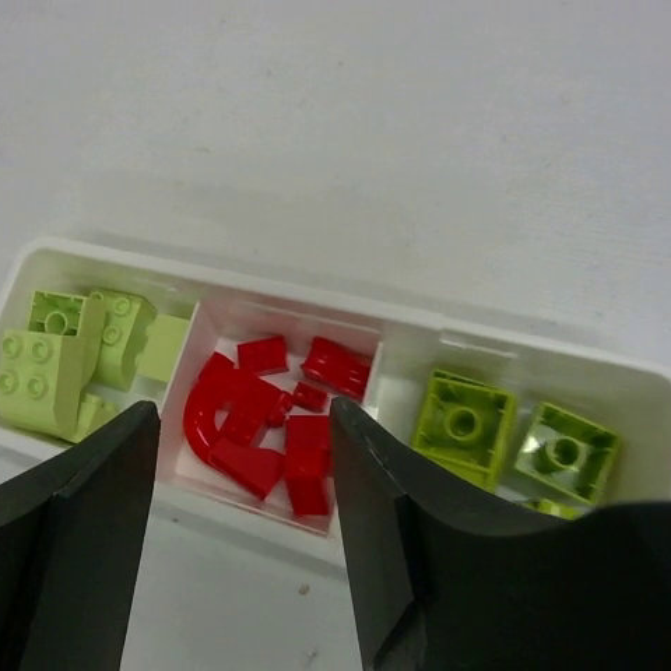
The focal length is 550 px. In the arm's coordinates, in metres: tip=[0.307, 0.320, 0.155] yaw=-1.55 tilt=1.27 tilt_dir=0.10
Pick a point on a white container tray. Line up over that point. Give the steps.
White container tray: pixel (633, 397)
Where the gripper would land: (302, 464)
Offset right in the picture ≈ 0.127 m
Offset up in the picture ≈ 0.017 m
Picture right, in the arm's axes = (cos(yaw), sin(yaw)) = (cos(-1.55), sin(-1.55)) = (0.021, -1.000)
Picture up, in the arm's axes = (-sin(yaw), cos(yaw)) = (1.000, 0.021)
Move = offset right × picture right + offset up × picture up = 0.127 × (0.021, -1.000) + 0.017 × (1.000, 0.021) = (0.020, -0.127) m
New position = tip + move = (0.307, 0.320) + (0.020, -0.127) = (0.327, 0.193) m
Distance to move = √(0.020² + (-0.127)²) = 0.129 m
Lined up to begin with (within 0.02 m)? 0.129 ≥ 0.02, so no
